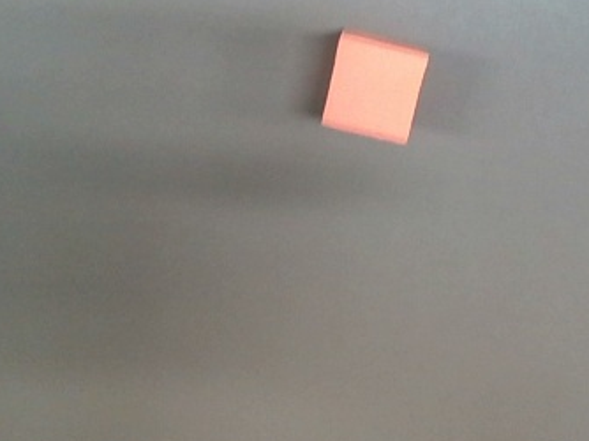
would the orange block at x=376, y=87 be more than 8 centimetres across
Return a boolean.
False
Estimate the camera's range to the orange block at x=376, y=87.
Around 46.8 centimetres
